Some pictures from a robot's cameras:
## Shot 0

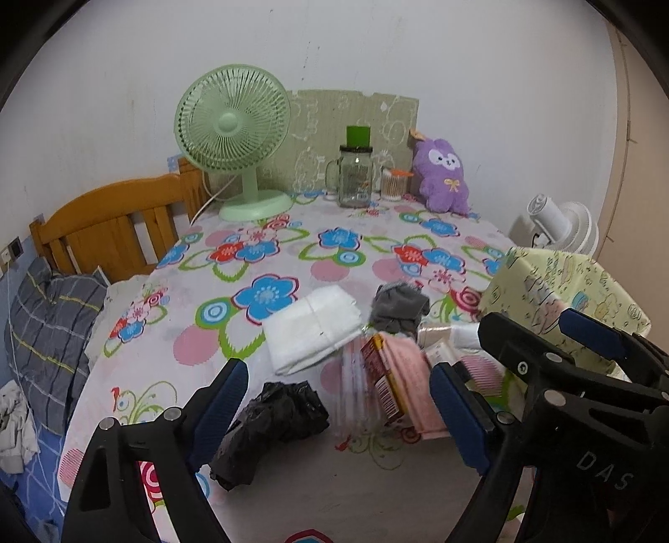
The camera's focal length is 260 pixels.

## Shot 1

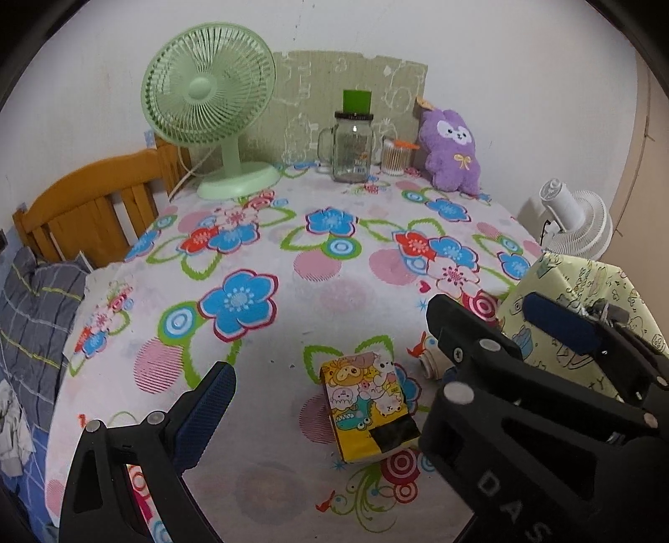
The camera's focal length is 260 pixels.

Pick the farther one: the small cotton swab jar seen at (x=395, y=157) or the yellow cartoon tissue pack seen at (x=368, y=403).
small cotton swab jar
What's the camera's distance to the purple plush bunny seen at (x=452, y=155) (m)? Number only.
0.444
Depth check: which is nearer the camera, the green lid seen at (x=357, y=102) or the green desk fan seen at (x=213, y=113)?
green desk fan
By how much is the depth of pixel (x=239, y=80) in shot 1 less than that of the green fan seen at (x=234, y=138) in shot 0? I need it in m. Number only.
0.109
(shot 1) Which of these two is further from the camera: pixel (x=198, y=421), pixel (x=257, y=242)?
pixel (x=257, y=242)
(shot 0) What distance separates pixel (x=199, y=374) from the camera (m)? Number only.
0.213
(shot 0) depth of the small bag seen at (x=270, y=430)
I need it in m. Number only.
0.147
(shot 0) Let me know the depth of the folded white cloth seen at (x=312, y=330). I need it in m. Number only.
0.222
